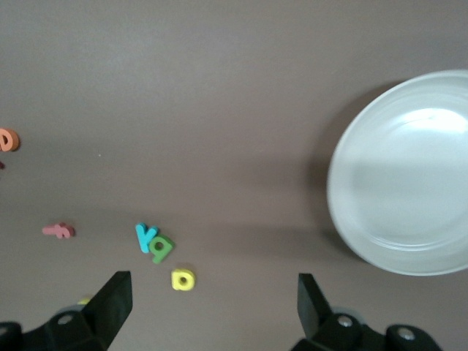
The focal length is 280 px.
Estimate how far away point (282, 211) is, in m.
0.309
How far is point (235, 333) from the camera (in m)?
0.352
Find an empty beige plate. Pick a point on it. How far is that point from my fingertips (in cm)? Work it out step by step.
Where the fingertips would meet: at (217, 279), depth: about 16.4 cm
Empty beige plate: at (403, 191), depth: about 28.9 cm
Ahead = object depth - fingertip depth = 28.9 - 16.4 = 12.5 cm
Right of the fingertips: about 18.3 cm
Down from the fingertips: about -4.5 cm
Total distance = sqrt(ahead^2 + right^2 + down^2) = sqrt(12.5^2 + 18.3^2 + (-4.5)^2) = 22.6 cm
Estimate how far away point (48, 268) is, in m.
0.350
